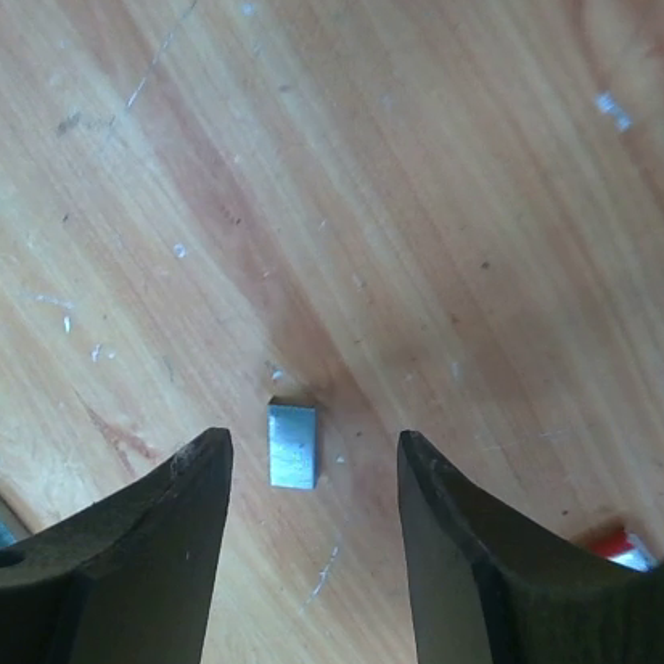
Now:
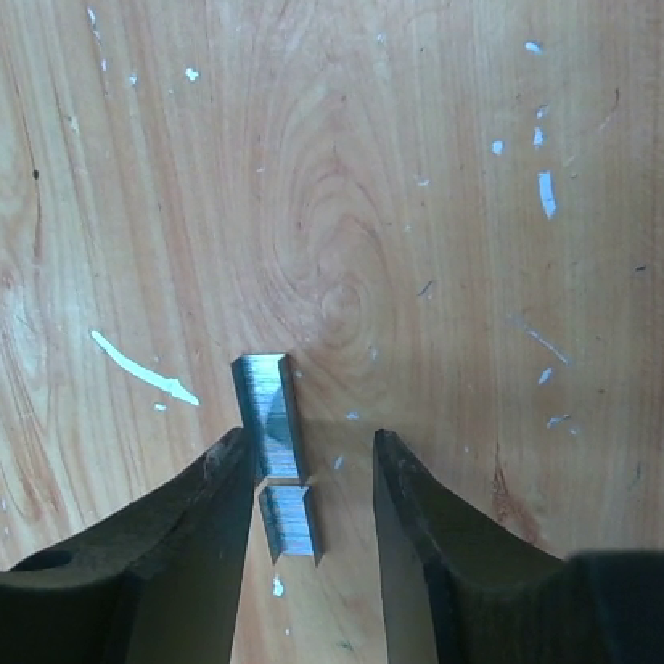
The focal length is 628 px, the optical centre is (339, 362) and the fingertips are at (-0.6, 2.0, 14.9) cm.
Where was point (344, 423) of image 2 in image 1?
out of view
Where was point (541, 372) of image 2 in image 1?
[62, 322]
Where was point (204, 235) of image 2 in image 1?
out of view
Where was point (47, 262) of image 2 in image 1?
out of view
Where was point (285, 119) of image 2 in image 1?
out of view
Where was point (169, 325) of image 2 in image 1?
out of view
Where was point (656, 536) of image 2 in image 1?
[211, 407]
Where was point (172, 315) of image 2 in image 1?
out of view
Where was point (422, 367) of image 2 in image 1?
out of view
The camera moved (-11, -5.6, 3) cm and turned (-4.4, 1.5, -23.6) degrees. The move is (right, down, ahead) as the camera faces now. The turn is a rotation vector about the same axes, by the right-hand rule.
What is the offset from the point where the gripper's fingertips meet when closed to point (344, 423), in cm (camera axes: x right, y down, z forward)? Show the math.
Match in image 1: out of view, so can't triangulate
Depth ≈ 15.3 cm
Right of the camera = (x − centre x) × depth ÷ focal length = (344 − 339) × 15.3 ÷ 628 = 0.1 cm
Down from the camera = (y − centre y) × depth ÷ focal length = (423 − 362) × 15.3 ÷ 628 = 1.5 cm
Offset = (right, down, depth) − fingertips = (0.1, 1.5, 15.3) − (-0.6, 2.0, 14.9) = (0.7, -0.5, 0.4) cm
Would the fingertips close on that exact spot? maybe
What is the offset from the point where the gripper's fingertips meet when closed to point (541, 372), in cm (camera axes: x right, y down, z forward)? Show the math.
Match in image 1: (62, 322)
Lens distortion: small
With the camera's turn undone = (62, 322) rotated by (4.4, -1.5, 23.6) degrees = (89, 160)
Disparity in x = 89 − 541 = -452 px
Pixels from centre = 89 − 339 = -250 px
Depth = (focal length × move right − pixels from centre × move ahead) ÷ disparity = (628 × (-11) − (-250) × 3) ÷ (-452) = (-6908 − (-750)) ÷ (-452) = -6158 ÷ (-452) = 13.6 cm
Right of the camera = (x − centre x) × depth ÷ focal length = (541 − 339) × 13.6 ÷ 628 = 4.4 cm
Down from the camera = (y − centre y) × depth ÷ focal length = (372 − 362) × 13.6 ÷ 628 = 0.2 cm
Offset = (right, down, depth) − fingertips = (4.4, 0.2, 13.6) − (-0.6, 2.0, 14.9) = (5.0, -1.8, -1.3) cm
Would the fingertips close on that exact spot? no
